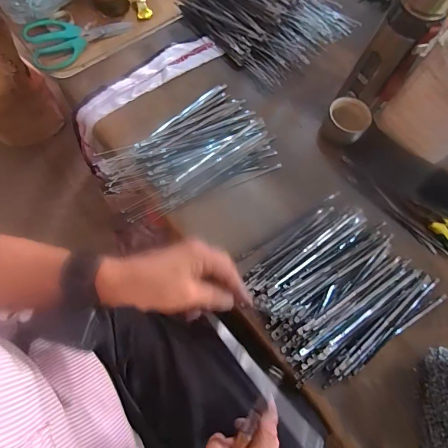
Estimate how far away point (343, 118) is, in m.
0.505
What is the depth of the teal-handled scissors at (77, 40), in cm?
59.5
